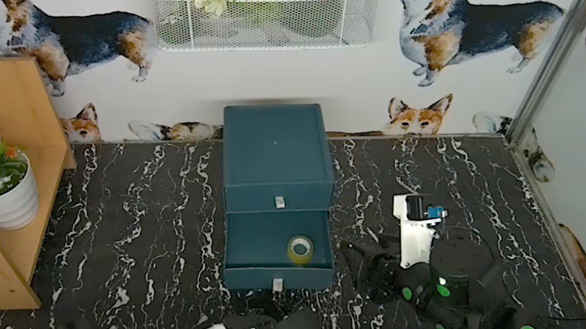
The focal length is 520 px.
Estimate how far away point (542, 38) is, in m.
1.083
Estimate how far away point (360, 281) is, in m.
0.672
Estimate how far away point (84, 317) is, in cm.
95.6
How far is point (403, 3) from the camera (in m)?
1.023
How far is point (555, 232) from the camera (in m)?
1.128
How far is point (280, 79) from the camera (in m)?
1.140
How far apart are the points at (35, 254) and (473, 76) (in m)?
0.987
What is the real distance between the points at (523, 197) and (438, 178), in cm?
18.0
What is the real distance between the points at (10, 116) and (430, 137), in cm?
94.9
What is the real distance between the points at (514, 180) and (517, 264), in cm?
23.4
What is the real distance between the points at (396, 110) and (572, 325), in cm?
57.1
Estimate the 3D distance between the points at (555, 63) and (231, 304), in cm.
84.0
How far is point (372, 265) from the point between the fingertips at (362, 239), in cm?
9.6
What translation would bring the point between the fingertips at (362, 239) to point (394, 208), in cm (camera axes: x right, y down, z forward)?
2.3, -4.8, -8.3
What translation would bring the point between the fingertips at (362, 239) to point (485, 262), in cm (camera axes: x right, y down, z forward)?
8.5, 0.3, -20.6
